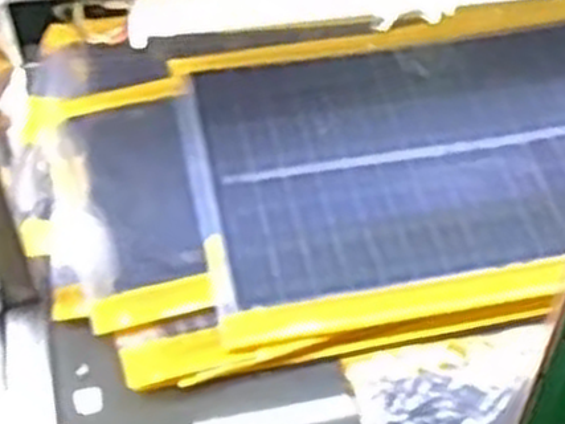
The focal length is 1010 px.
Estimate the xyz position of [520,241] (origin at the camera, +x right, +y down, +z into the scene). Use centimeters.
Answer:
(19.5, 2.4, 81.5)

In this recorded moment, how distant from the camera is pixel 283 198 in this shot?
0.84 m

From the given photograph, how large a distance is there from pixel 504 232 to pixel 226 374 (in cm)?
25.7

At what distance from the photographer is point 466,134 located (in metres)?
0.89

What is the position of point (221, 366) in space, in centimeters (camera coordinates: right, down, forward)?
(-4.5, 11.4, 74.7)

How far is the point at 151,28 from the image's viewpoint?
0.60 meters

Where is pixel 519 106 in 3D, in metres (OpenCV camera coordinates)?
(0.216, -0.095, 0.912)

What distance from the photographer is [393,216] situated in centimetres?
82.6

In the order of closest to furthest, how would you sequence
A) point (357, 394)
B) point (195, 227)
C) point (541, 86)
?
point (357, 394)
point (195, 227)
point (541, 86)

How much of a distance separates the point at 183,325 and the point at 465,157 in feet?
0.94

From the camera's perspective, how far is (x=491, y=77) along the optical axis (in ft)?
3.07

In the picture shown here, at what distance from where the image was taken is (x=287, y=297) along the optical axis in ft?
2.54

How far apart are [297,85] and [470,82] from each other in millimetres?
159

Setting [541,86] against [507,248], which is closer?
[507,248]

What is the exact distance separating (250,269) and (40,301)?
161 mm

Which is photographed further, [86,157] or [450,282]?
[86,157]

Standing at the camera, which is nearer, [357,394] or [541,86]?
[357,394]

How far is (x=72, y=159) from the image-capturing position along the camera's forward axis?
86.6 centimetres

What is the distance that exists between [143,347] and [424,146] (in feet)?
1.00

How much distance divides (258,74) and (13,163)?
0.23 metres

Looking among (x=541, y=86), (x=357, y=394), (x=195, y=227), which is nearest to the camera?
(x=357, y=394)

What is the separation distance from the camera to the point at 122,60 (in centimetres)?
92.8

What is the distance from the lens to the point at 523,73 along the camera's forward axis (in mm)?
941
